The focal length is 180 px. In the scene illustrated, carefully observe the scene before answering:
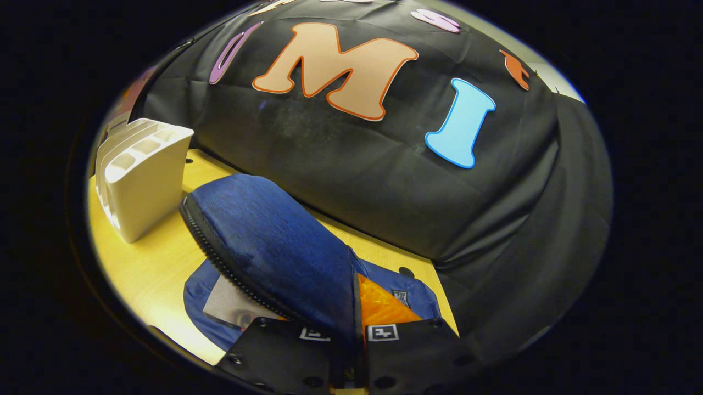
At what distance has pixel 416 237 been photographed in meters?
0.505

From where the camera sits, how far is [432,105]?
34.5cm

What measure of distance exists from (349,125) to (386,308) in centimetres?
40.7

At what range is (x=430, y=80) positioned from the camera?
0.315m

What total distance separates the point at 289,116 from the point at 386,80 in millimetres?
259

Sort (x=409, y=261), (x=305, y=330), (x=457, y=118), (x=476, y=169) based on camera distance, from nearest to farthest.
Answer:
(x=305, y=330), (x=457, y=118), (x=476, y=169), (x=409, y=261)

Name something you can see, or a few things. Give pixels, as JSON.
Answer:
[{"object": "greyish book", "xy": [230, 304]}, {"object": "bookshelf", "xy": [140, 181]}]

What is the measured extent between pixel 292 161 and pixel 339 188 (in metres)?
0.151

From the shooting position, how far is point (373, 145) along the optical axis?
399mm

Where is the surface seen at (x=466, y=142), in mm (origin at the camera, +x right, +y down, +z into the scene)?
(303, -181, 374)

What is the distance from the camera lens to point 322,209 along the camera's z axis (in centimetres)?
49.7

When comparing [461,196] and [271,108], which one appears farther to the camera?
[461,196]

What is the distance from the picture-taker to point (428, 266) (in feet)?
1.679

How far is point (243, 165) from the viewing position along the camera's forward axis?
45.3cm

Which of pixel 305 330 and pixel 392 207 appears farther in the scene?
pixel 392 207

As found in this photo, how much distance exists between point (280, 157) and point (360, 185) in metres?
0.229

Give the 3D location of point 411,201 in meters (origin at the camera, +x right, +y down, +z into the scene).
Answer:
(0.158, -0.004, 0.454)

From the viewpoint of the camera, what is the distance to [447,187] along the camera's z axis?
42.9 centimetres
